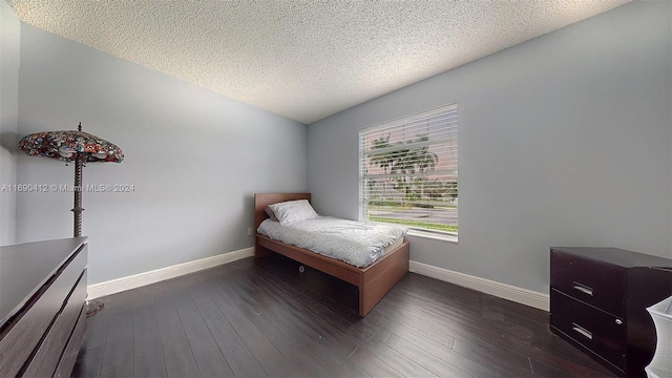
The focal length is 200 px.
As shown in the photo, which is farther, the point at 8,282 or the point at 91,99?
the point at 91,99

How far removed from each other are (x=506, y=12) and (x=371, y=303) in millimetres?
2604

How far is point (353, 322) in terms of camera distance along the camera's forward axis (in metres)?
1.56

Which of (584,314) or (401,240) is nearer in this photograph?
(584,314)

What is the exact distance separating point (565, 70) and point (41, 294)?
3.43m

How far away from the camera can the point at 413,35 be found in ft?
5.62

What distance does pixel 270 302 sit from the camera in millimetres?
1815

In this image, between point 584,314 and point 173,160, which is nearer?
point 584,314

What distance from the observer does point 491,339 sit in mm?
1367

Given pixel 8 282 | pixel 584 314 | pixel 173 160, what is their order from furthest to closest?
pixel 173 160
pixel 584 314
pixel 8 282

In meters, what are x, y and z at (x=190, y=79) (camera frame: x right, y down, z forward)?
(-1.75, -1.32, 2.37)

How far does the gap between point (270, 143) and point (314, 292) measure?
7.86ft

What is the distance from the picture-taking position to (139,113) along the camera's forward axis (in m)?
2.11

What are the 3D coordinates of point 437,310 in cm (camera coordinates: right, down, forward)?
(89, 106, 172)

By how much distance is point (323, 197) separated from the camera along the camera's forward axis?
3568mm

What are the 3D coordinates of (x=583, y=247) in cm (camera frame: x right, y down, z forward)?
(190, 45, 151)

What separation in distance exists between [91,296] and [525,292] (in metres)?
4.01

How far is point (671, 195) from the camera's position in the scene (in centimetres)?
131

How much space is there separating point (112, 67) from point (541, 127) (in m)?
4.11

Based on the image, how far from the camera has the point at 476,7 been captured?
4.85ft

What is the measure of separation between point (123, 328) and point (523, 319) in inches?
122

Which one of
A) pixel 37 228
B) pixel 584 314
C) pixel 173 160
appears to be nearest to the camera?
pixel 584 314

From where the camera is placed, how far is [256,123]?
3105 millimetres
